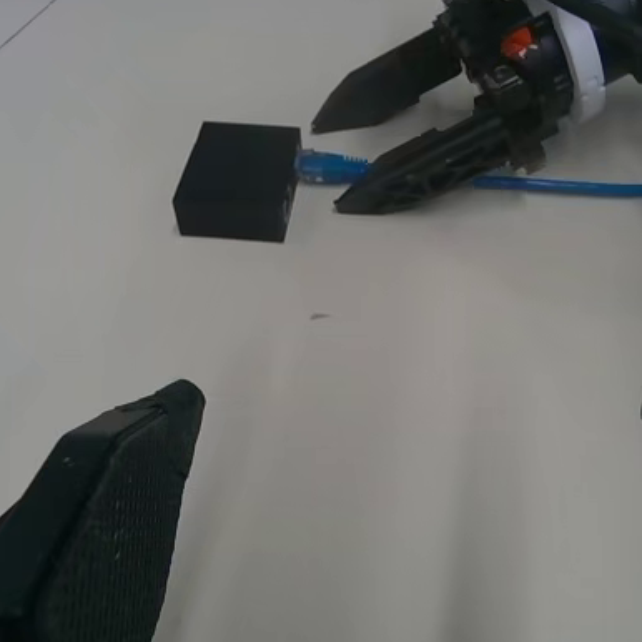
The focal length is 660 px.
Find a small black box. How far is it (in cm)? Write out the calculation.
Location: (240, 175)
Edge pixels: (182, 177), (294, 185)
Size in the image = sqrt((294 - 182)^2 + (185 - 177)^2) = 112 px
Actual size: about 4.5 cm
Depth = focal length * actual size / size in the image = 660 * 4.5 / 112 = 26.5 cm
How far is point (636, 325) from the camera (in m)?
0.24
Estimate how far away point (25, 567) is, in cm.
6.0
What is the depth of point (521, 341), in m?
0.24
